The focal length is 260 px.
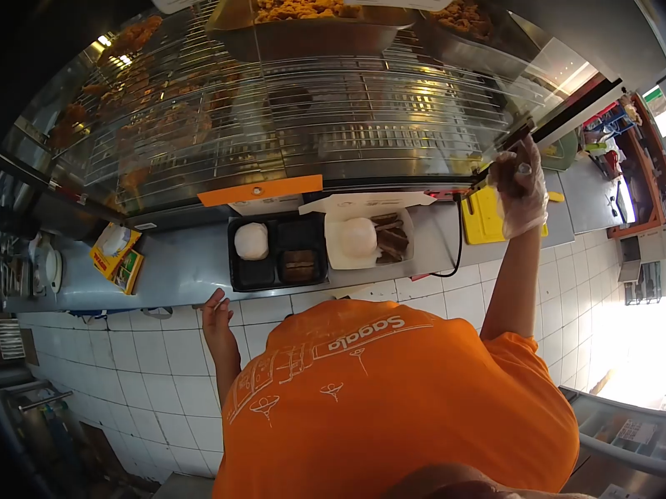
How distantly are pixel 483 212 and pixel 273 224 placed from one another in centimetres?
55.8

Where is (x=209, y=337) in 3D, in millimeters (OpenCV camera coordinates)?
(-210, 147, 379)

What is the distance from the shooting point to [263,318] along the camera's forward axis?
134.7 cm

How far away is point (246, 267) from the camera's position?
569 millimetres

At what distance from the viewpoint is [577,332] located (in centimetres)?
136.6

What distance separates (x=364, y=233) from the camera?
0.544 metres

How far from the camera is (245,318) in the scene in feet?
4.421

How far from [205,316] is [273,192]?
0.806 feet

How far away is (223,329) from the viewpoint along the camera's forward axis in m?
0.383

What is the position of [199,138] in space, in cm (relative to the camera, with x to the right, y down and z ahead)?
(-25.5, -20.6, 40.2)

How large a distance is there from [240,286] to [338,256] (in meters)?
0.226

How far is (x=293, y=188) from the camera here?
40.5 centimetres

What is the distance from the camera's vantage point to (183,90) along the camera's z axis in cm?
39.1

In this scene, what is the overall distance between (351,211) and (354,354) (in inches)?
15.58

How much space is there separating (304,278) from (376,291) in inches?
37.32

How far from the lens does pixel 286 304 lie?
1.355m

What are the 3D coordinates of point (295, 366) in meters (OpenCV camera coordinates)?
(-0.037, 0.110, 0.222)
